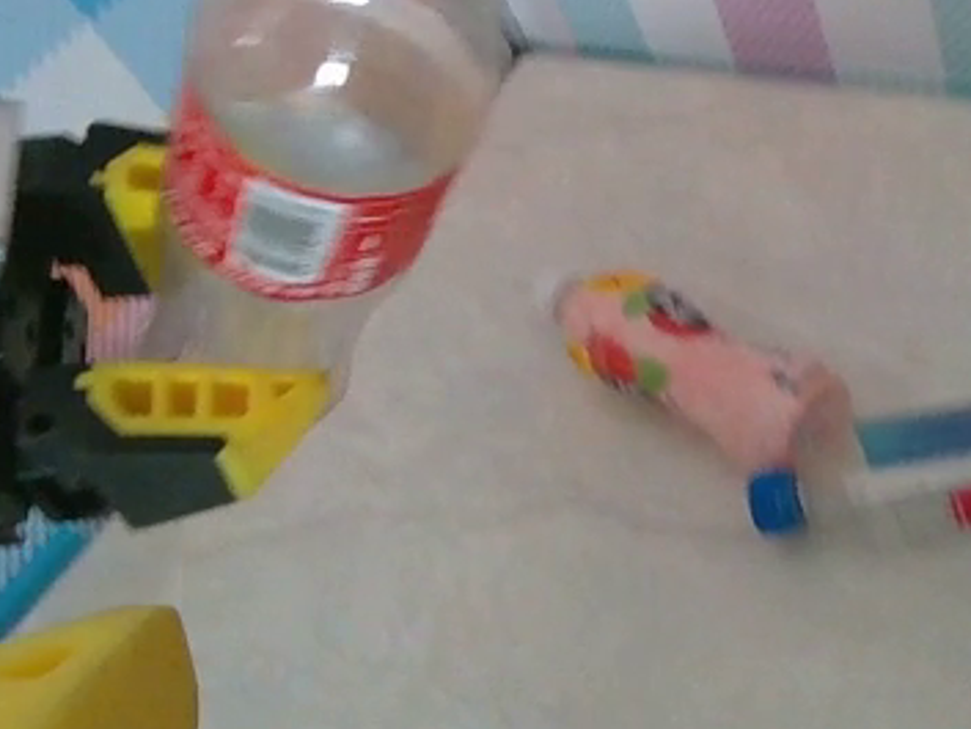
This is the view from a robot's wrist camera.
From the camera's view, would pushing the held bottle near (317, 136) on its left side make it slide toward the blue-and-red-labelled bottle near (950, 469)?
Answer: yes
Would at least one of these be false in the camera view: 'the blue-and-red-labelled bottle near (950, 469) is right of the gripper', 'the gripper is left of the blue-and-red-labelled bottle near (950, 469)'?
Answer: no
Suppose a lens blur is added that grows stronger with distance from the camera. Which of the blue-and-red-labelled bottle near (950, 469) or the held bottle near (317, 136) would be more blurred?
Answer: the blue-and-red-labelled bottle
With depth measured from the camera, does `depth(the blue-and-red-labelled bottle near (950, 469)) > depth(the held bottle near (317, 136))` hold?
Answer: yes
